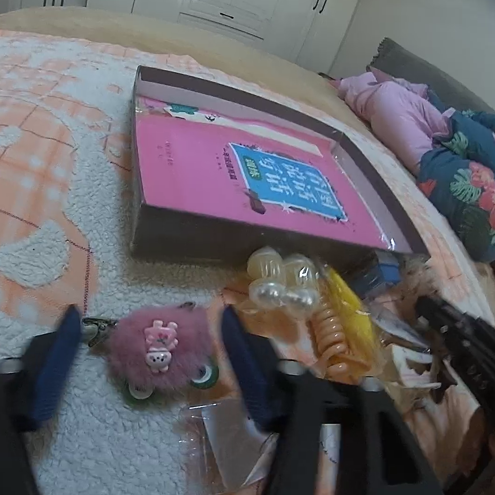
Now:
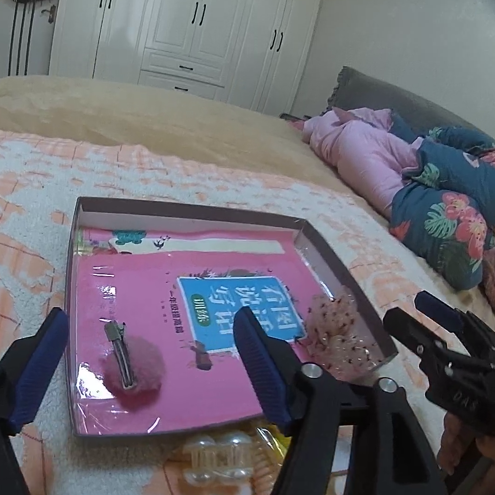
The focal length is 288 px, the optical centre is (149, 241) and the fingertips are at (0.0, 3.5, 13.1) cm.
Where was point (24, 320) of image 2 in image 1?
[81, 146]
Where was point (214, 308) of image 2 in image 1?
[264, 170]
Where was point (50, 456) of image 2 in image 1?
[96, 266]
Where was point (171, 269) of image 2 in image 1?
[222, 136]
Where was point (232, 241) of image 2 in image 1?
[276, 133]
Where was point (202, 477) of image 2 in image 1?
[270, 292]
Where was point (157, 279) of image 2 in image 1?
[210, 139]
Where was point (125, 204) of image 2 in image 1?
[182, 79]
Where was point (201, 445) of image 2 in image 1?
[269, 255]
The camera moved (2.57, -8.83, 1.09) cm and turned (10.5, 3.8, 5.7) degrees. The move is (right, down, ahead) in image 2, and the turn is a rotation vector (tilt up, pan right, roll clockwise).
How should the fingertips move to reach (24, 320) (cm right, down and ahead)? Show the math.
Same point in image 1: (81, 146)
Lens distortion: too large to triangulate
Estimated depth ≈ 20.1 cm
Right of the camera ≈ -9.6 cm
Down from the camera ≈ 6.0 cm
From the fingertips = (right, down, depth) − fingertips = (-9.6, 6.0, 20.1) − (0.0, 3.5, 13.1) = (-9.6, 2.5, 7.0) cm
Between the fingers? no
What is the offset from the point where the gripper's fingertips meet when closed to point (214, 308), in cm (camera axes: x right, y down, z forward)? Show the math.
Same point in image 1: (264, 170)
Lens distortion: too large to triangulate
Estimated depth ≈ 24.7 cm
Right of the camera ≈ 5.8 cm
Down from the camera ≈ 6.0 cm
From the fingertips = (right, down, depth) − fingertips = (5.8, 6.0, 24.7) − (0.0, 3.5, 13.1) = (5.8, 2.5, 11.6) cm
Between the fingers? no
